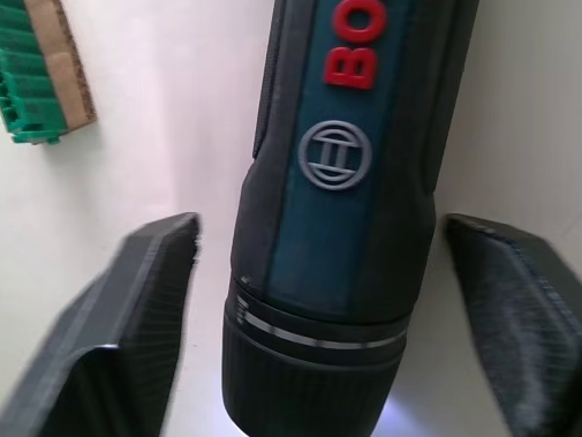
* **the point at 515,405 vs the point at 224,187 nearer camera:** point at 515,405
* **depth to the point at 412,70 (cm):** 7.4
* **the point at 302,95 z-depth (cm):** 7.7
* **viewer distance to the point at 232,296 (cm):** 9.4
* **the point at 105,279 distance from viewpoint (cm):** 7.4
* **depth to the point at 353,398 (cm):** 9.1
